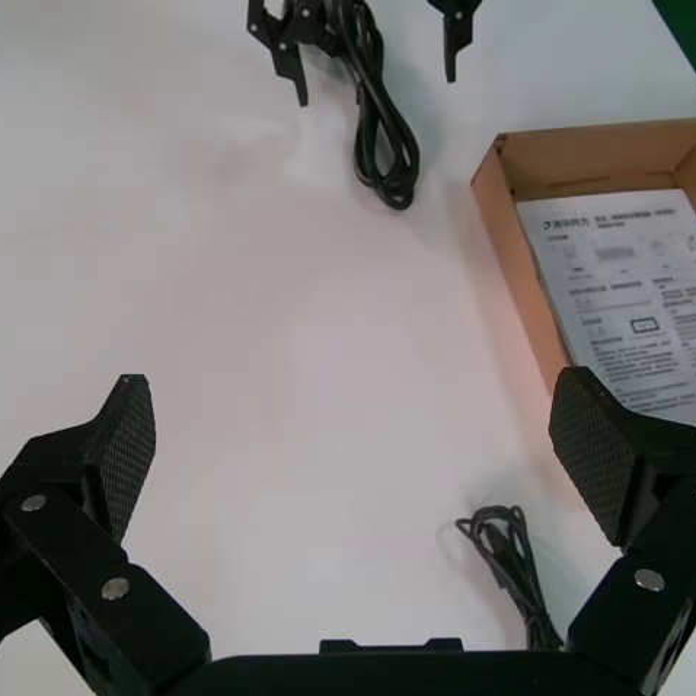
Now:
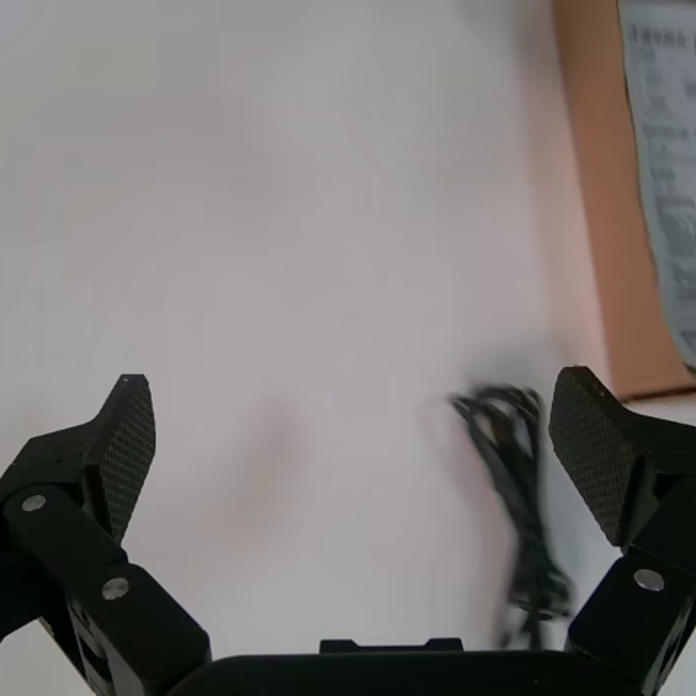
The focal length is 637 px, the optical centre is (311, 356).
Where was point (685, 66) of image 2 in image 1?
[592, 239]
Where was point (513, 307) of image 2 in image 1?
[493, 444]
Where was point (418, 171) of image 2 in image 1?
[403, 356]
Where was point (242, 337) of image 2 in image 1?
[294, 500]
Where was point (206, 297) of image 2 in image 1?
[264, 475]
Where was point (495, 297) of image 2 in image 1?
[478, 439]
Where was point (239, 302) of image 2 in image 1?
[288, 474]
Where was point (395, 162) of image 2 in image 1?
[385, 353]
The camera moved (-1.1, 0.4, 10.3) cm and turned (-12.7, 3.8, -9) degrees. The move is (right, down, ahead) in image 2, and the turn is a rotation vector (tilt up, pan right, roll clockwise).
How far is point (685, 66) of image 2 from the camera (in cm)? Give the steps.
Match in image 1: (592, 239)
Lens distortion: small
Without the rotation = (592, 239) rotated by (12.7, -3.8, 9) degrees = (584, 136)
Disparity in x = 584 - 685 = -101 px
Pixels from centre = 584 - 311 = 273 px
Depth = (focal length * move right - pixels from centre * move ahead) / disparity = (637 * (-1.1) - 273 * 10.3) / (-101) = (-700.7 - 2811.9) / (-101) = -3512.6 / (-101) = 34.8 cm
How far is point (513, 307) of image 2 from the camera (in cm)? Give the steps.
Match in image 1: (493, 444)
Lens distortion: small
Without the rotation = (493, 444) rotated by (12.7, -3.8, 9) degrees = (442, 326)
Disparity in x = 442 - 513 = -71 px
Pixels from centre = 442 - 311 = 131 px
Depth = (focal length * move right - pixels from centre * move ahead) / disparity = (637 * (-1.1) - 131 * 10.3) / (-71) = (-700.7 - 1349.3) / (-71) = -2050 / (-71) = 28.9 cm
